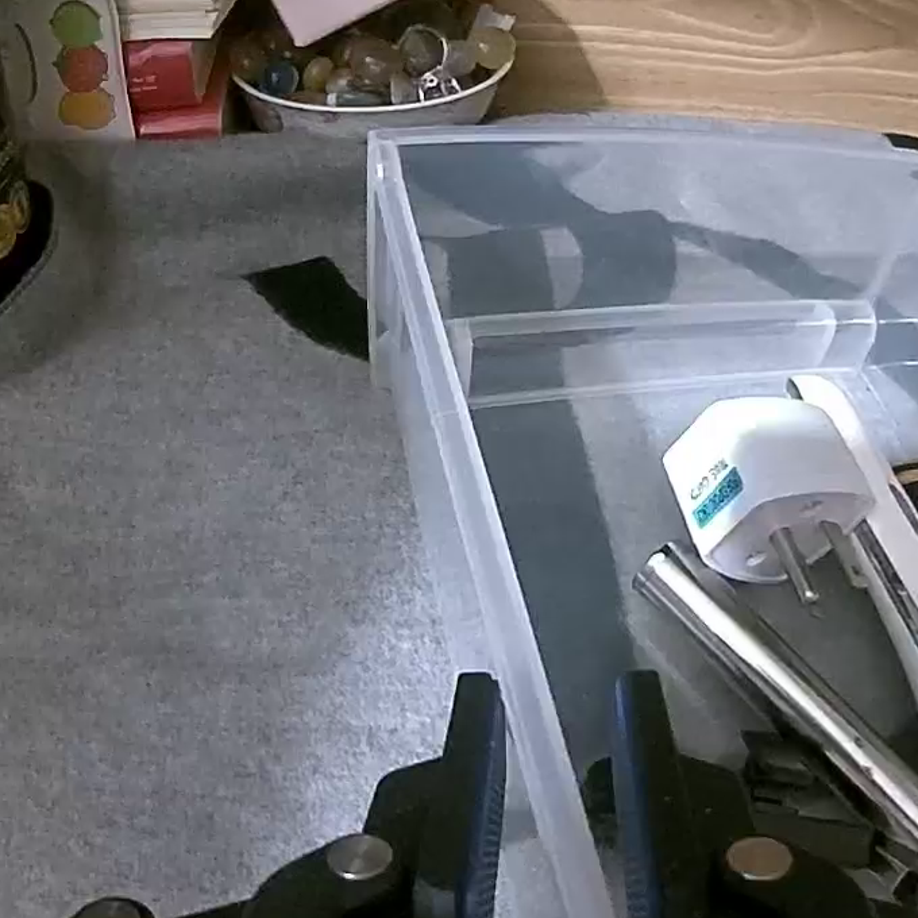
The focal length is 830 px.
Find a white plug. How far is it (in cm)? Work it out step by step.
Pixel: (767, 479)
Edges: (716, 572), (809, 404)
Size in pixels = √((809 − 716)² + (572 − 404)²) = 192 px
True size ≈ 4.4 cm
Depth = focal length × true size ÷ size in pixels = 830 × 4.4 ÷ 192 = 19.0 cm
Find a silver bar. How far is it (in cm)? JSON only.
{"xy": [760, 663], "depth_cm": 16.9}
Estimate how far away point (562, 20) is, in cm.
33.6
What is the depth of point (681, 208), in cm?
20.3
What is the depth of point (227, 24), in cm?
24.4
